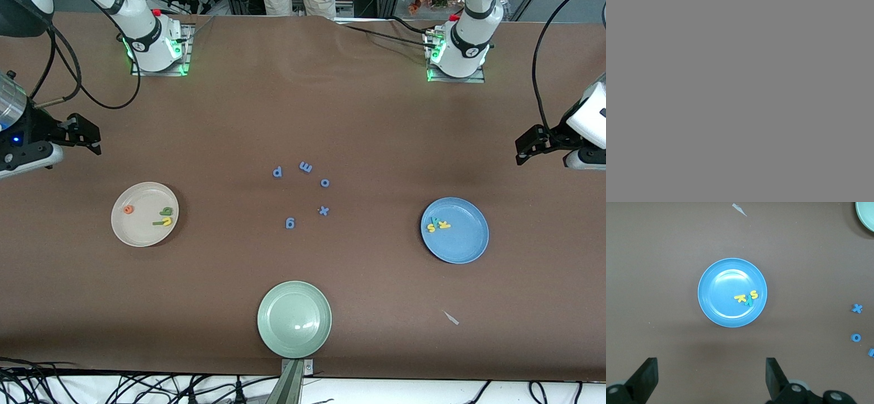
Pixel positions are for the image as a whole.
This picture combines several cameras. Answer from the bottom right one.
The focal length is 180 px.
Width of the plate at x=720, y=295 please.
19.8 centimeters.
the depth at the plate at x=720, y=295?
54.1 centimeters.
